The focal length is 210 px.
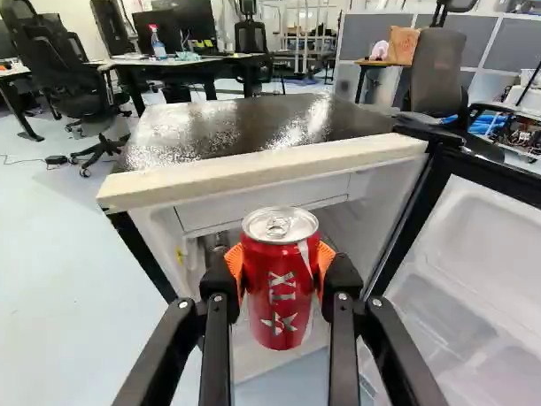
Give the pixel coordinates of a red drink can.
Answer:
(280, 296)

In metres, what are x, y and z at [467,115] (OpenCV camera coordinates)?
(1.214, -0.541, 1.237)

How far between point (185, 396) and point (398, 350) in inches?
35.26

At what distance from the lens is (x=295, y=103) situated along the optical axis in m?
0.509

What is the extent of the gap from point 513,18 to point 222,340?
3.865 m

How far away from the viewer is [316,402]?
2.126 ft

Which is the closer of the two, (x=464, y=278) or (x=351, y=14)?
(x=464, y=278)

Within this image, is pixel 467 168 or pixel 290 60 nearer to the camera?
pixel 467 168

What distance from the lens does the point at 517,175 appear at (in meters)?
0.237

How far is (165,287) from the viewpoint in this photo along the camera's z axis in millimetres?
319

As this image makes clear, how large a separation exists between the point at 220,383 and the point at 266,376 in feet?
2.720

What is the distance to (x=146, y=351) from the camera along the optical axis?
9.7cm

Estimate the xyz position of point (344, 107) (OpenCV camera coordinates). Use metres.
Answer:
(0.168, -0.215, 0.475)

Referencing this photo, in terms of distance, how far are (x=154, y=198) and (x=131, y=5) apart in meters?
7.177

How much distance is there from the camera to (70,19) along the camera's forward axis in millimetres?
4449

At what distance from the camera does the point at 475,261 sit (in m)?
0.275

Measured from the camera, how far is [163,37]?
6.064 feet
